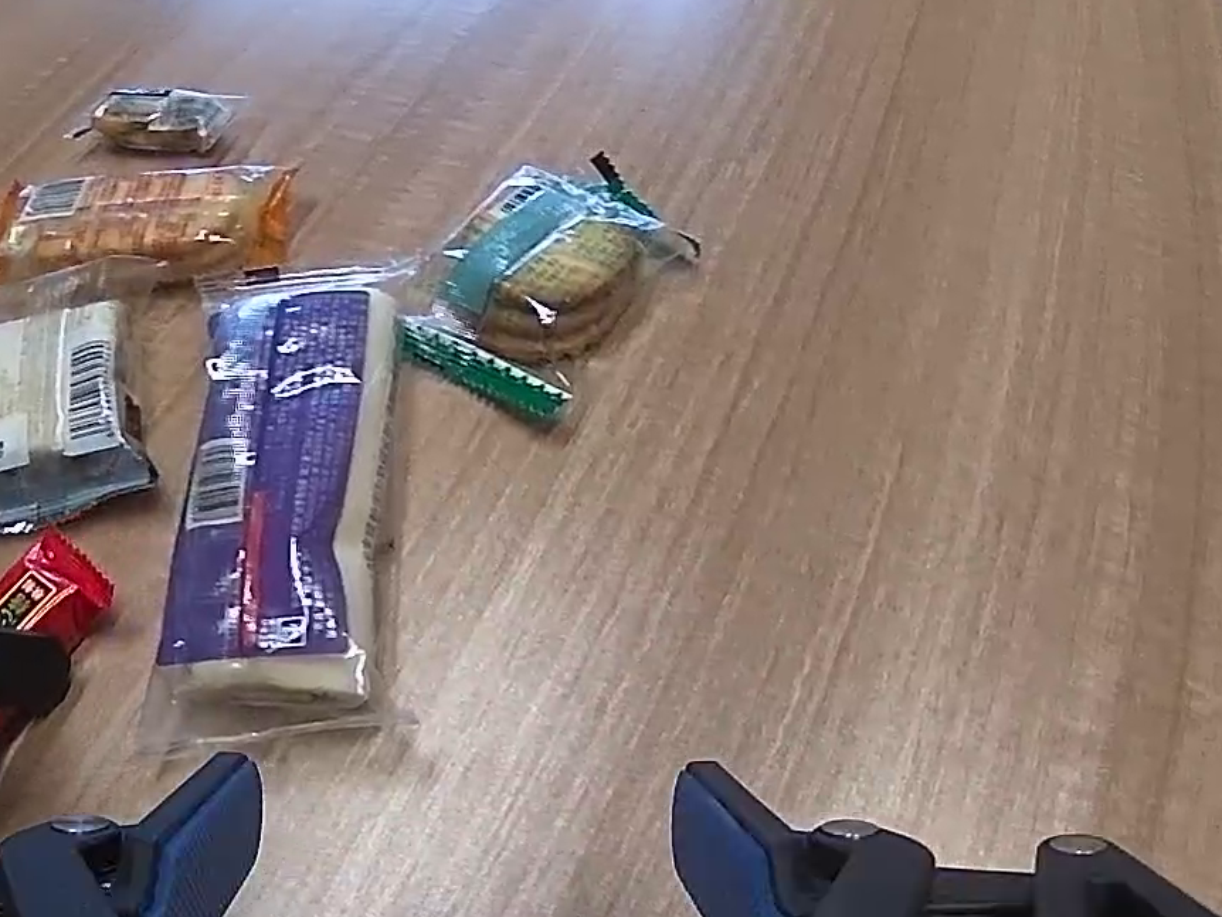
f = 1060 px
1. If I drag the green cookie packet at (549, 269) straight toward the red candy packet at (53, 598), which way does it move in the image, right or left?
left
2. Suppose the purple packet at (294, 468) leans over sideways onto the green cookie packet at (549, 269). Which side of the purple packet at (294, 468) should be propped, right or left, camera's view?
right
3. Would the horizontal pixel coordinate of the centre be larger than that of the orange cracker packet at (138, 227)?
yes
